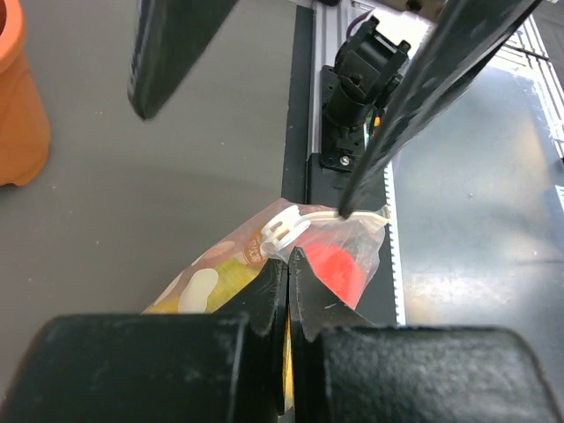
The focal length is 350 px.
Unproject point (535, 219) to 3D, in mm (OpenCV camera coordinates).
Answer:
(416, 13, 569)

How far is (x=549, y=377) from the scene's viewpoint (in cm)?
44.8

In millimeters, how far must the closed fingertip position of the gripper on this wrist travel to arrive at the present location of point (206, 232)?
265

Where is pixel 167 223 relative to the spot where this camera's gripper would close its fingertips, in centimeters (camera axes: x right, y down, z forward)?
(-13.5, -0.6, 23.9)

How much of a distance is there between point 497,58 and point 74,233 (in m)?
0.877

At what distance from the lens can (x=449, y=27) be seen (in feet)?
0.260

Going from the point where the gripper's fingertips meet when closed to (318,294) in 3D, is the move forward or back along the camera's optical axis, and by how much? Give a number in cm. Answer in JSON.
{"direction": "back", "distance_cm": 5.1}

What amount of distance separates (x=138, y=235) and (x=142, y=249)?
0.055 feet

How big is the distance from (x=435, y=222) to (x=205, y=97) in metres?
0.374

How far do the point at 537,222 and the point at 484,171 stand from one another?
12.0 centimetres

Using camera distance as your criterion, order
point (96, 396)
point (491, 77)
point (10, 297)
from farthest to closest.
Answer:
point (491, 77) → point (10, 297) → point (96, 396)

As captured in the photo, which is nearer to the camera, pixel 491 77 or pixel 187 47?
pixel 187 47

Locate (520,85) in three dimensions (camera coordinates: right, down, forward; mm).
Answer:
(507, -275, 738)

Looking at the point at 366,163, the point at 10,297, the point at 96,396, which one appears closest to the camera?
the point at 96,396

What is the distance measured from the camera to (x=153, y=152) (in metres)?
0.420

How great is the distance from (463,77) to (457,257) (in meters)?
0.415

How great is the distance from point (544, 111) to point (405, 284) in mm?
571

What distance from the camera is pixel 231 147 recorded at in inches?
17.97

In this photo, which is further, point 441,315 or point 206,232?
point 441,315

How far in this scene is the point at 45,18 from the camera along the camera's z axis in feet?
1.489

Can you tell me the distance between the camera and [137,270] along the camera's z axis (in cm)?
35.8

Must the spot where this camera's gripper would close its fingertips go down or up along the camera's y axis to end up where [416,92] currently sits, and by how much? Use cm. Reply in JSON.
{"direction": "up", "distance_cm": 4.9}

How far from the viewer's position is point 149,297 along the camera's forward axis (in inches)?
13.81

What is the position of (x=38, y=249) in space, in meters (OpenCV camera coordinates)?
(-0.247, 0.038, 0.339)

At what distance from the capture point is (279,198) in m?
0.446

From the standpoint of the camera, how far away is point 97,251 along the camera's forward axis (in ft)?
1.161

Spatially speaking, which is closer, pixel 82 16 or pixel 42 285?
pixel 42 285
